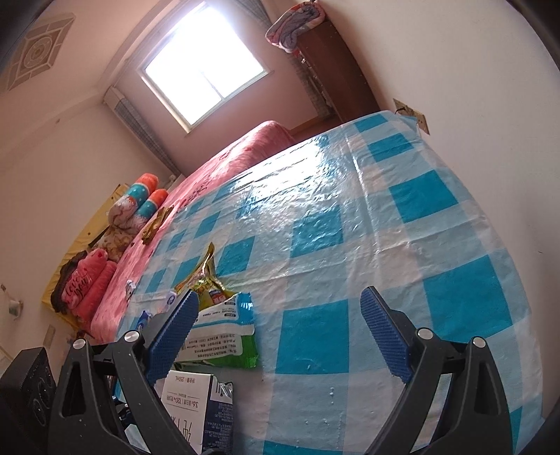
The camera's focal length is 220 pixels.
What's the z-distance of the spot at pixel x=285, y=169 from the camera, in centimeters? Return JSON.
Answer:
{"value_cm": 37}
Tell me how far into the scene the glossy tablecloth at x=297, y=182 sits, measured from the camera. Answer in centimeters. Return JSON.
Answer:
{"value_cm": 32}
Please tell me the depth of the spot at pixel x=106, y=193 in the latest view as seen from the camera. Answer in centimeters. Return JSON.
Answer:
{"value_cm": 211}
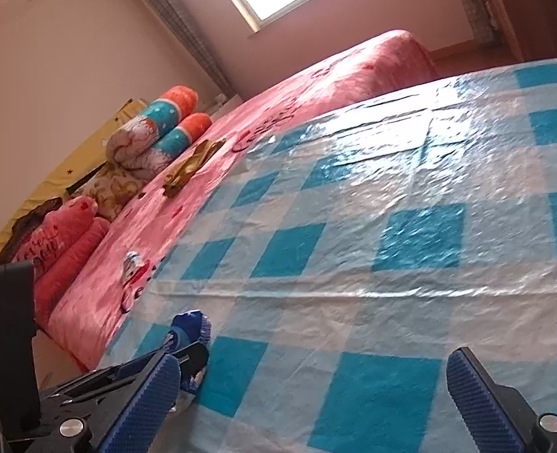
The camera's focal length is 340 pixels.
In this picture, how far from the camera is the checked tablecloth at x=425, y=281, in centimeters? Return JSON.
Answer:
{"value_cm": 18}
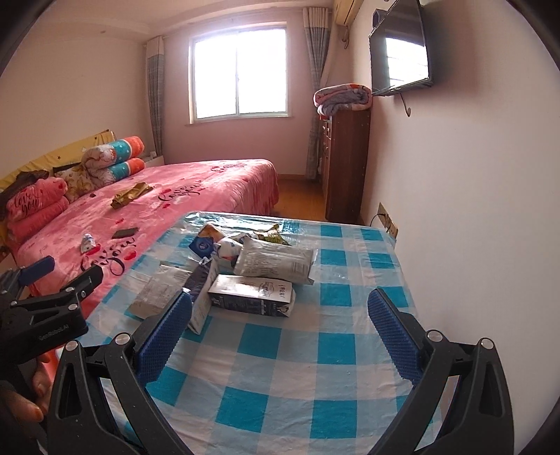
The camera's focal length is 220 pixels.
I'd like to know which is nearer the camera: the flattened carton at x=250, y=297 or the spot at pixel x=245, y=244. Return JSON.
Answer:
{"value": "flattened carton at x=250, y=297"}
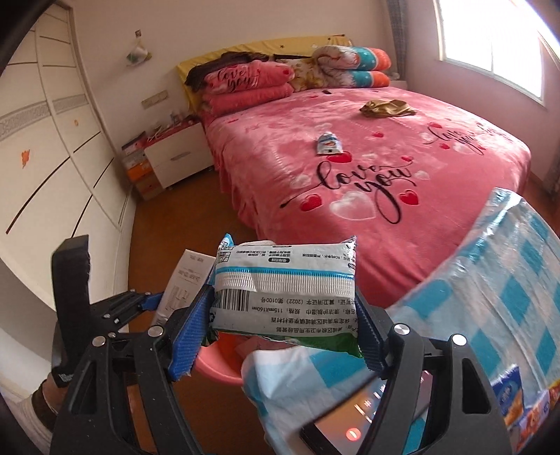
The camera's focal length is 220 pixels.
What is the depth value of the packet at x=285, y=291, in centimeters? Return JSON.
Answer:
{"value_cm": 10}
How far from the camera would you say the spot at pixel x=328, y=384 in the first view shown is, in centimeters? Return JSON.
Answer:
{"value_cm": 11}
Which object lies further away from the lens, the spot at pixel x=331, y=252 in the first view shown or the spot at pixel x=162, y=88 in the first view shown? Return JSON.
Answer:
{"value": "spot at pixel x=162, y=88 in the first view shown"}
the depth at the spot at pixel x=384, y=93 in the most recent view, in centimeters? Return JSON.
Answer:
{"value_cm": 128}
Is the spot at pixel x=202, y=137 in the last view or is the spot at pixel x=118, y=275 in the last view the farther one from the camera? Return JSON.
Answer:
{"value": "spot at pixel x=202, y=137 in the last view"}
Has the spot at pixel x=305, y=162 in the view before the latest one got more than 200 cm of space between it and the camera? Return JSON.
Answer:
{"value": true}
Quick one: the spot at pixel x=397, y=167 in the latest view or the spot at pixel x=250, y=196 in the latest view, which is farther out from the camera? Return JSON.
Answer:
{"value": "spot at pixel x=250, y=196 in the latest view"}
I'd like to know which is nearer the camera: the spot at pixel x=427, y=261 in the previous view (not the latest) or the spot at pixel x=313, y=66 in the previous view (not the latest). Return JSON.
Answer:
{"value": "spot at pixel x=427, y=261 in the previous view (not the latest)"}
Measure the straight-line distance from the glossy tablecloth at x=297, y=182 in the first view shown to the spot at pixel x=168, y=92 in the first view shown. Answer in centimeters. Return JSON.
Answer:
{"value_cm": 325}
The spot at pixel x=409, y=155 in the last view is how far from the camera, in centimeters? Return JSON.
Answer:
{"value_cm": 58}
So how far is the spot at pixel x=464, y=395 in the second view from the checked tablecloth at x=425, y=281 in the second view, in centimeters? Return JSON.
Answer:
{"value_cm": 10}
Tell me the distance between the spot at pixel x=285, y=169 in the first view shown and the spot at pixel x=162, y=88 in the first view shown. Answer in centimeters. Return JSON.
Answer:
{"value_cm": 325}
